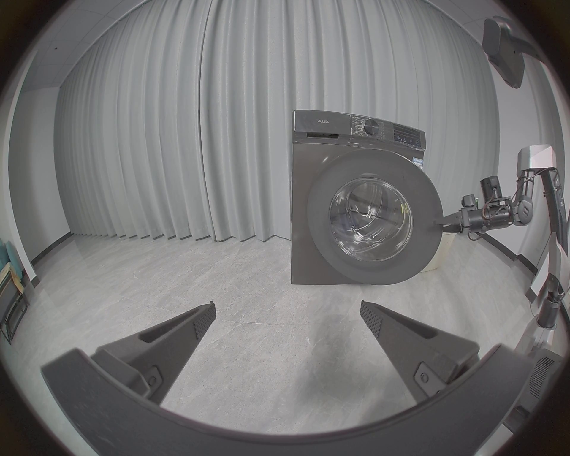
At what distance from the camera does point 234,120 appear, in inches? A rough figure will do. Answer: 35
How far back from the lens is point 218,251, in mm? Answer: 1150
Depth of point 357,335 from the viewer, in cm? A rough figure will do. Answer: 54
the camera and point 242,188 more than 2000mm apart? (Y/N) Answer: N
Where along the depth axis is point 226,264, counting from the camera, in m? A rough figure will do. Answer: 1.01
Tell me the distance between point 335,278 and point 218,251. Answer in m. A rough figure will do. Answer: 0.88
